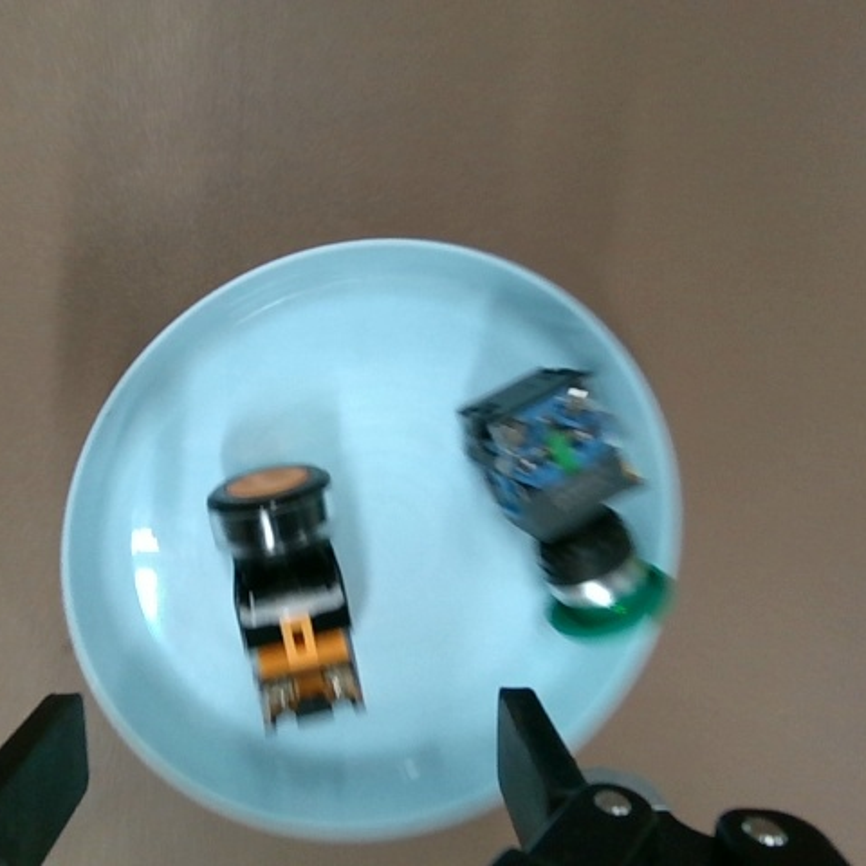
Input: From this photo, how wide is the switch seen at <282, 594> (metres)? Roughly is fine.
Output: Looks like 0.03 m.
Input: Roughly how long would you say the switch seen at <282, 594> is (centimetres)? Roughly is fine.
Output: I make the switch seen at <282, 594> about 7 cm.
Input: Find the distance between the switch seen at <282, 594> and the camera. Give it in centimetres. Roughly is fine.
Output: 19 cm, roughly.
